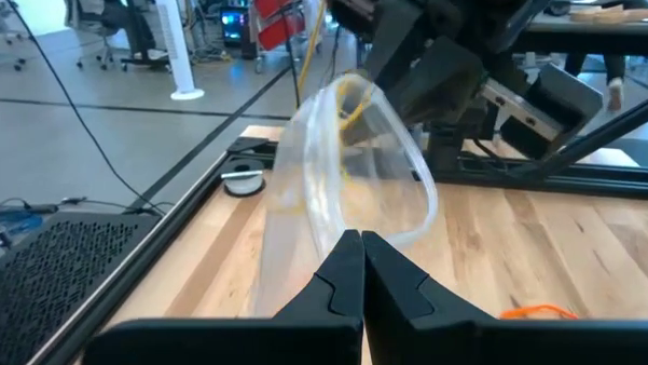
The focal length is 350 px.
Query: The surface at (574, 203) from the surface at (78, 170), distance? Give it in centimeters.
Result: Close to 256.7 cm.
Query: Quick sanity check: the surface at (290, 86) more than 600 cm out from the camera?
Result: no
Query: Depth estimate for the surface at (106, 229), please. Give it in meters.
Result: It's about 0.734 m away.
